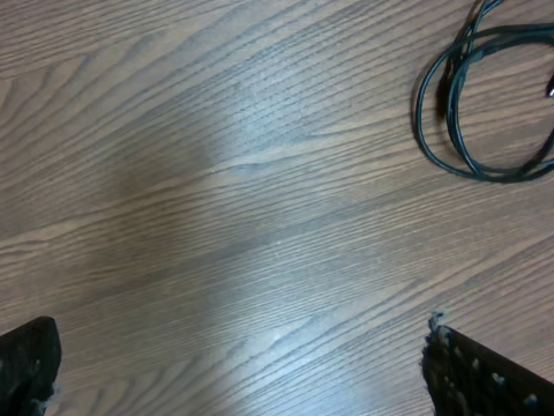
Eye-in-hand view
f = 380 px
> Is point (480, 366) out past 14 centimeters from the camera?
No
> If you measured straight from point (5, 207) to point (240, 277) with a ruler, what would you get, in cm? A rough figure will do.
21 centimeters
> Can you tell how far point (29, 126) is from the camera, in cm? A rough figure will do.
30 centimeters
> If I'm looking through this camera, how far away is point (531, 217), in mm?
378 millimeters
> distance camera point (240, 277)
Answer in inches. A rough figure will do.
14 inches
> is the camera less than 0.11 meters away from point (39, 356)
Yes
